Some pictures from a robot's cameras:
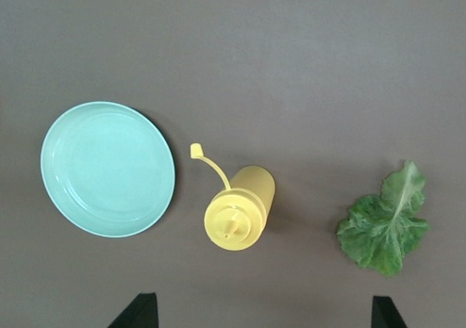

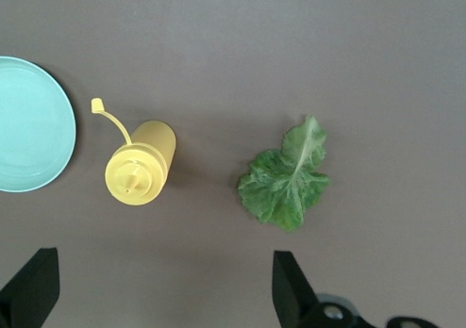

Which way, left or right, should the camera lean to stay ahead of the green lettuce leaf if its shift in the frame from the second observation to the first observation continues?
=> right
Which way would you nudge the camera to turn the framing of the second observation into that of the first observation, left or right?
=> left
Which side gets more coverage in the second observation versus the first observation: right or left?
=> right
